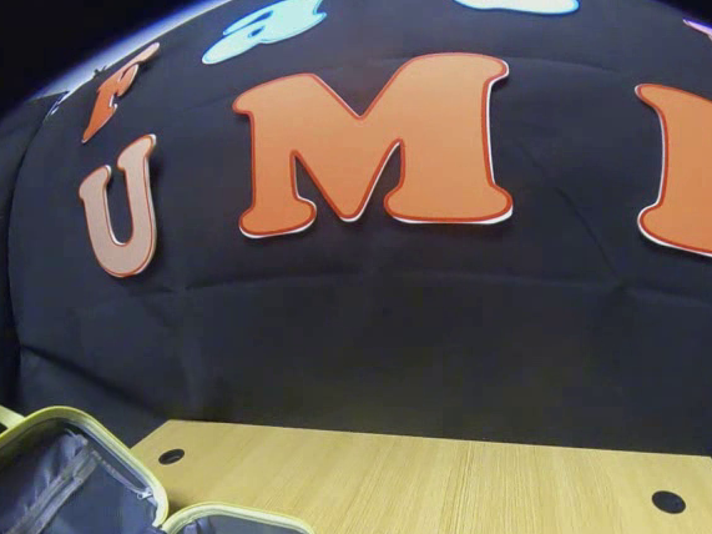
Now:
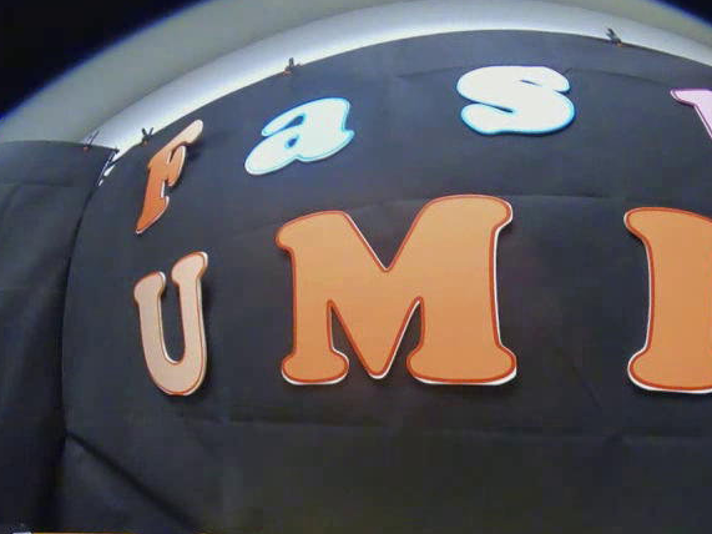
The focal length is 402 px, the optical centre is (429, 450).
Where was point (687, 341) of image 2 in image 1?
[703, 205]
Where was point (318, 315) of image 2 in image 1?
[280, 166]
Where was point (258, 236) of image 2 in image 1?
[213, 107]
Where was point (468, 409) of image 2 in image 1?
[455, 251]
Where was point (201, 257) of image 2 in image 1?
[148, 139]
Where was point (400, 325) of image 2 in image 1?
[377, 166]
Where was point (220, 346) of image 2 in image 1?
[170, 217]
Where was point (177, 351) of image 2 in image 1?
[125, 232]
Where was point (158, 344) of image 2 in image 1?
[106, 232]
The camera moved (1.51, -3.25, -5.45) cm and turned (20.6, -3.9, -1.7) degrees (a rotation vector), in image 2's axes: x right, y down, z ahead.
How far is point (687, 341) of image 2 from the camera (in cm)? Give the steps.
Same point in image 1: (703, 205)
Lens distortion: too large to triangulate
Estimated depth ≈ 41.6 cm
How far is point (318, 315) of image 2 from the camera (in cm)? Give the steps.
Same point in image 1: (280, 166)
Lens distortion: too large to triangulate
Estimated depth ≈ 54.2 cm
